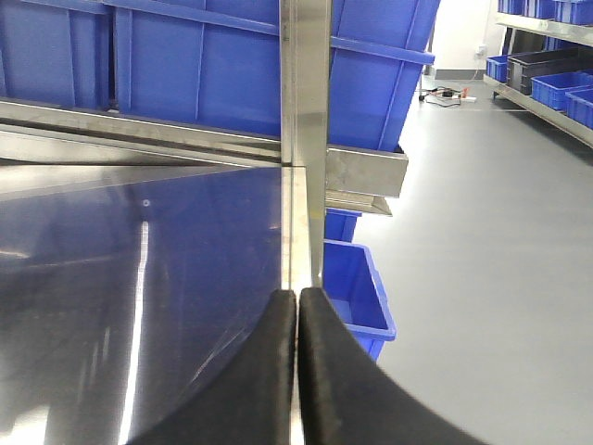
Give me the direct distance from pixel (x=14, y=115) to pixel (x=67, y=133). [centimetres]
Just about 7.8 centimetres.
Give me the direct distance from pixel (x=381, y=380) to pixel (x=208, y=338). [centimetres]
Just about 26.9 centimetres.
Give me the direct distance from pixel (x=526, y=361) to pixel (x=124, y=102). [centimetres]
Just about 132.7 centimetres.
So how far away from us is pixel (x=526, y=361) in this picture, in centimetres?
Around 138.8 centimetres.
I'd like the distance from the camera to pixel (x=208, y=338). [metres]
Close to 0.326 metres.
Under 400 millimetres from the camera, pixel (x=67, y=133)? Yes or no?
no
